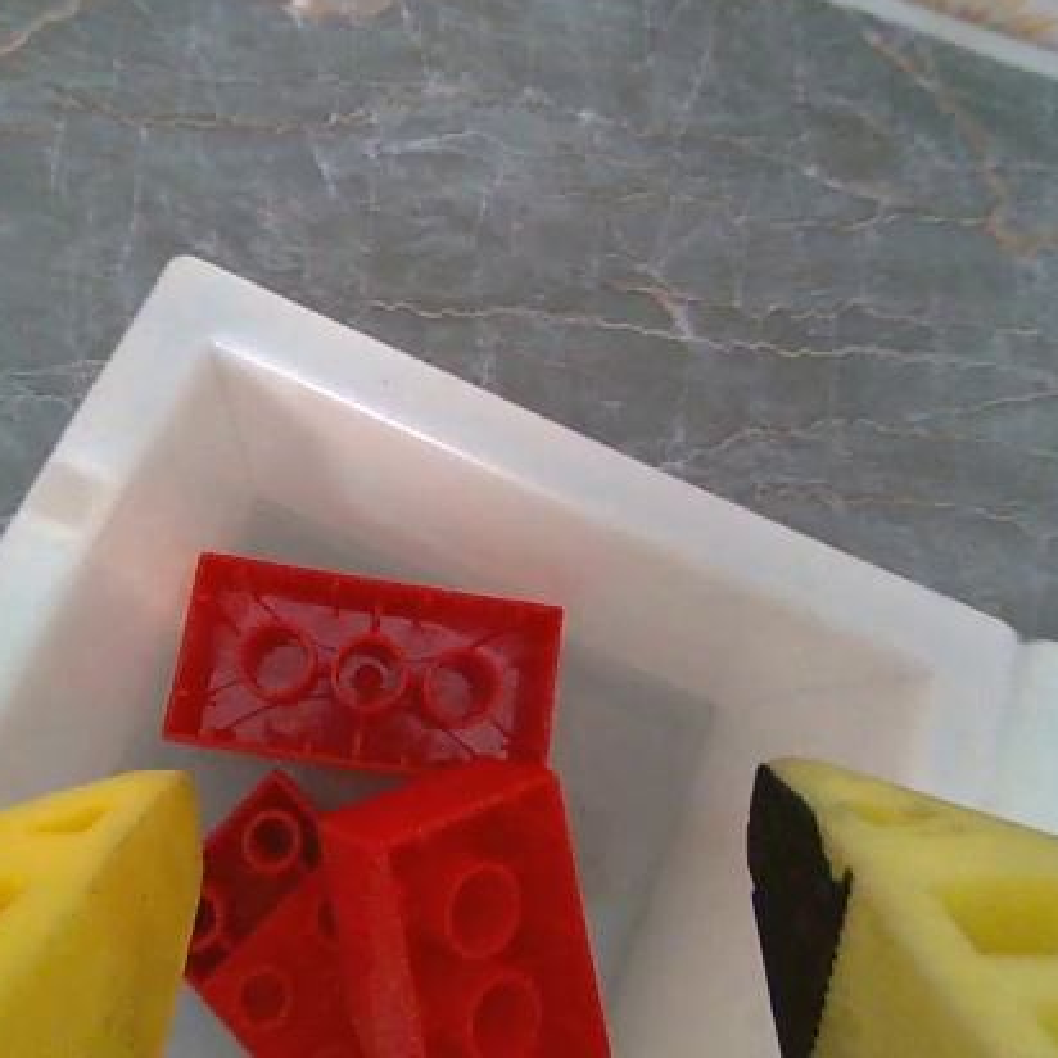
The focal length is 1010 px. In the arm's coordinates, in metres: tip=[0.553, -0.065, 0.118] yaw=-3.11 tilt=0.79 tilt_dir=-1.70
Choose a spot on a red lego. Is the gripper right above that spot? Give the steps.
Red lego: pixel (317, 666)
Going straight down, the gripper lands at: (410, 808)
Gap right in the image ~ -0.013 m
Gap up in the image ~ 0.022 m
Image right, in the arm's axes = (cos(yaw), sin(yaw)) = (cos(-3.11), sin(-3.11)) = (-1.000, -0.032)
Image up, in the arm's axes = (-sin(yaw), cos(yaw)) = (0.032, -1.000)
Move = gap right * image right + gap up * image up = -0.013 * (-1.000, -0.032) + 0.022 * (0.032, -1.000) = (0.014, -0.022) m
Goal = tip + move = (0.553, -0.065) + (0.014, -0.022) = (0.567, -0.087) m
Length of the move = sqrt(0.014**2 + (-0.022)**2) = 0.026 m
Lined up (within 0.02 m)? 0.026 >= 0.02, so no
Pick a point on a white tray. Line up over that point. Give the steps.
White tray: pixel (247, 427)
Going straight down, the gripper lands at: (410, 808)
Gap right in the image ~ -0.025 m
Gap up in the image ~ 0.053 m
Image right, in the arm's axes = (cos(yaw), sin(yaw)) = (cos(-3.11), sin(-3.11)) = (-1.000, -0.032)
Image up, in the arm's axes = (-sin(yaw), cos(yaw)) = (0.032, -1.000)
Move = gap right * image right + gap up * image up = -0.025 * (-1.000, -0.032) + 0.053 * (0.032, -1.000) = (0.027, -0.052) m
Goal = tip + move = (0.553, -0.065) + (0.027, -0.052) = (0.580, -0.117) m
Length of the move = sqrt(0.027**2 + (-0.052)**2) = 0.059 m
Lined up to begin with (within 0.02 m)? 0.059 >= 0.02, so no
